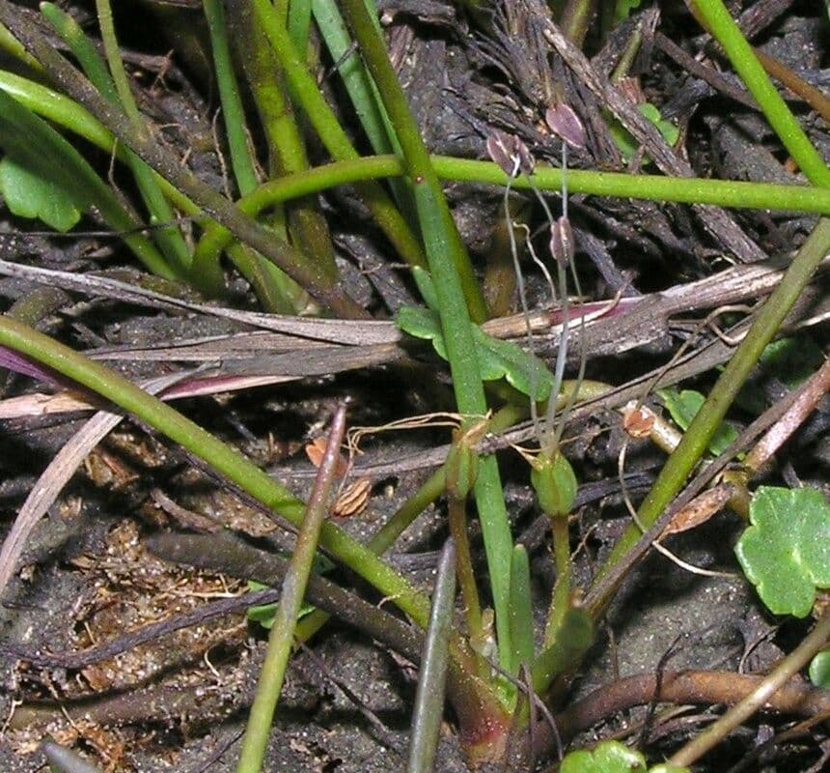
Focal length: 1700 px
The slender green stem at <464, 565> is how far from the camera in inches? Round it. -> 3
